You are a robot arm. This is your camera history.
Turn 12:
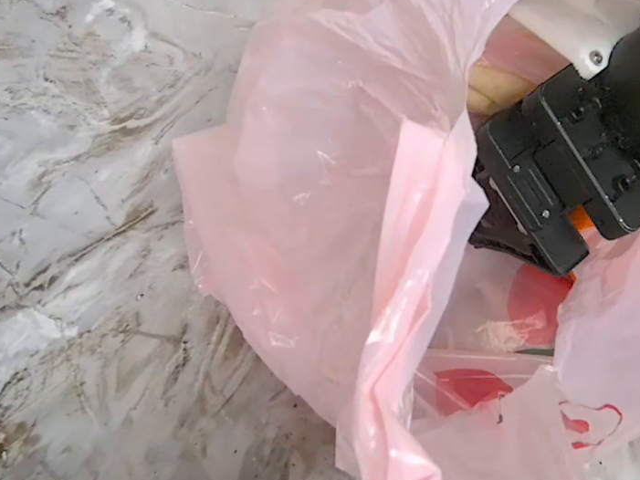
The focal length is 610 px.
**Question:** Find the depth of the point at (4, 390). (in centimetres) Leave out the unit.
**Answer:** 34.1

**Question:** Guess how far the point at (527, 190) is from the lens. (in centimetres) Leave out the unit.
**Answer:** 22.9

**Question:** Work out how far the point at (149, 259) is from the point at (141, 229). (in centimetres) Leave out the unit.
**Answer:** 2.1

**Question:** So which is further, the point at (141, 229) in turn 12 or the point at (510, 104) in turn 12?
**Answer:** point at (141, 229) in turn 12

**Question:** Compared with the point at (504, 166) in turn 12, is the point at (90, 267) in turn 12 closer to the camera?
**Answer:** no

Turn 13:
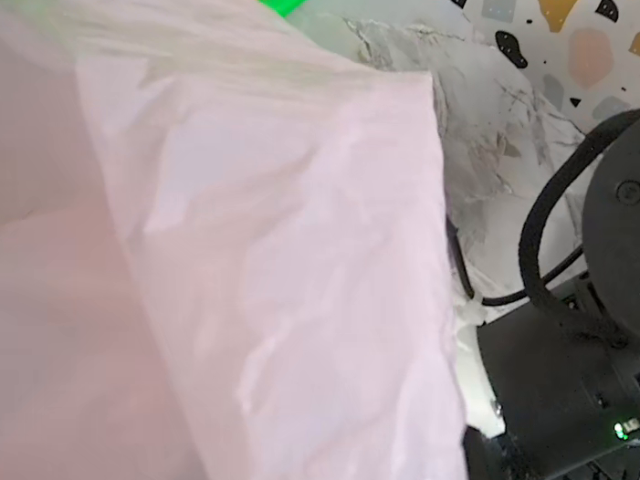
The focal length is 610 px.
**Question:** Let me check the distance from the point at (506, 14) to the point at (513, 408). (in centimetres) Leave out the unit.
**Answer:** 55.9

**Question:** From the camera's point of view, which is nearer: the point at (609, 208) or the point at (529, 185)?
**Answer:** point at (609, 208)

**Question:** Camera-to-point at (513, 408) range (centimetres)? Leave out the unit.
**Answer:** 20.3

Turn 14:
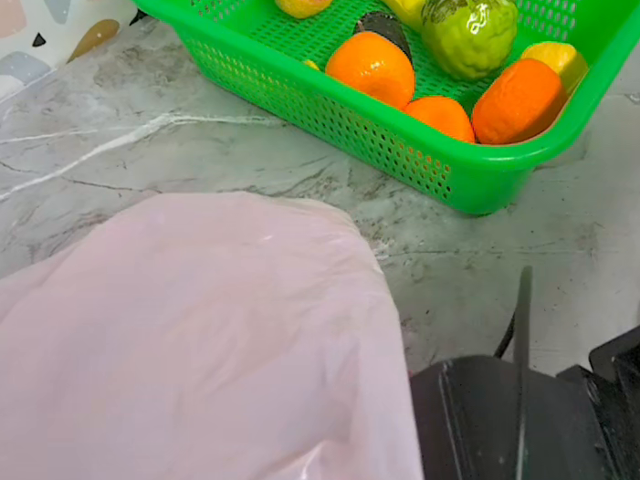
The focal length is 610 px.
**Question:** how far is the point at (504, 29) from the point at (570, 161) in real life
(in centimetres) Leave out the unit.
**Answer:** 11.0

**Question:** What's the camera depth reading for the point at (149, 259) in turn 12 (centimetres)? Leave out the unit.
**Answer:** 37.1

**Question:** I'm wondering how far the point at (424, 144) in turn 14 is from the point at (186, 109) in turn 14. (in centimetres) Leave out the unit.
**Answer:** 25.2

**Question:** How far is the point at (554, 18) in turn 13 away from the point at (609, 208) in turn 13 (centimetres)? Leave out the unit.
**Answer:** 57.5

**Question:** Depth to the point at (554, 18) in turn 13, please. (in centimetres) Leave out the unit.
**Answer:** 63.2

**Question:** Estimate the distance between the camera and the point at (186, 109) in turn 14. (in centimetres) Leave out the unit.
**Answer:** 54.1

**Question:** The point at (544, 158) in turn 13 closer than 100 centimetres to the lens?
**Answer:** yes

